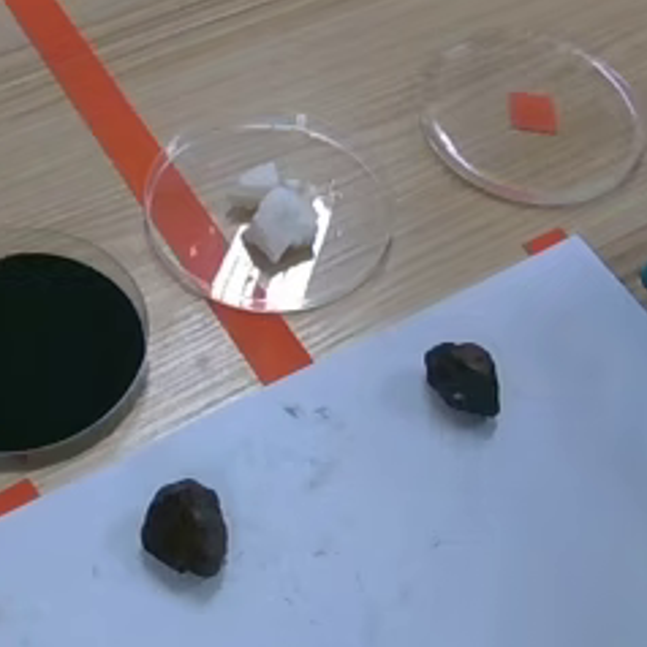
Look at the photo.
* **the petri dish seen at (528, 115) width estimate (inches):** 3.6
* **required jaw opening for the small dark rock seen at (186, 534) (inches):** 1.0
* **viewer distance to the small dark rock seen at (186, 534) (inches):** 12.4
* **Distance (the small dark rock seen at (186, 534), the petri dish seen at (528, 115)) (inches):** 9.3
